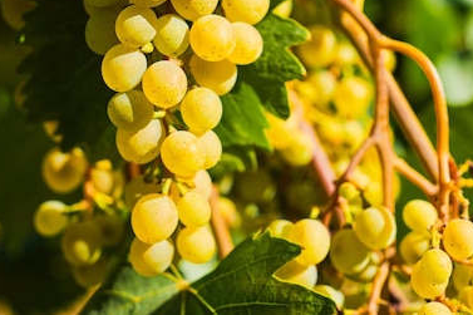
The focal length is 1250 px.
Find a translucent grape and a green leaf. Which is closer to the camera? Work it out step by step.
Translucent grape: at (154, 217), depth ≈ 40.0 cm
Green leaf: at (64, 68), depth ≈ 46.0 cm
Comparison: 40.0 < 46.0
Answer: translucent grape
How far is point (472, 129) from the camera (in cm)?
60.8
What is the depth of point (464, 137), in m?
0.61
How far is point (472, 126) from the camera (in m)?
0.61
